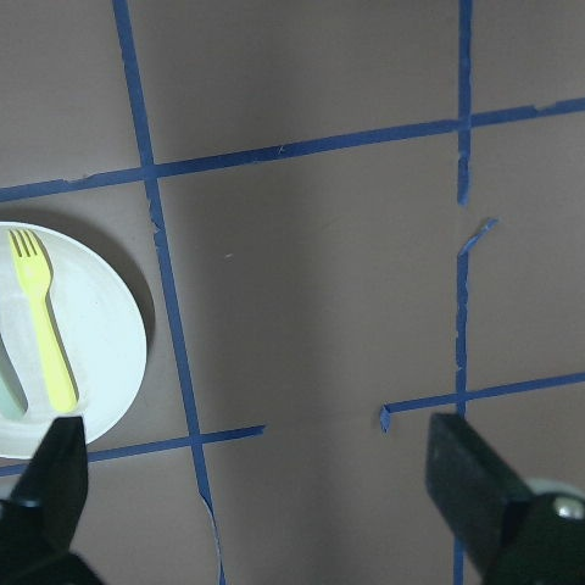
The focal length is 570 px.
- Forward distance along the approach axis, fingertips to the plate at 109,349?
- 11.5 inches.
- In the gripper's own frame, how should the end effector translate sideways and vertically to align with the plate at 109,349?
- Left 4.1 inches and down 2.8 inches.
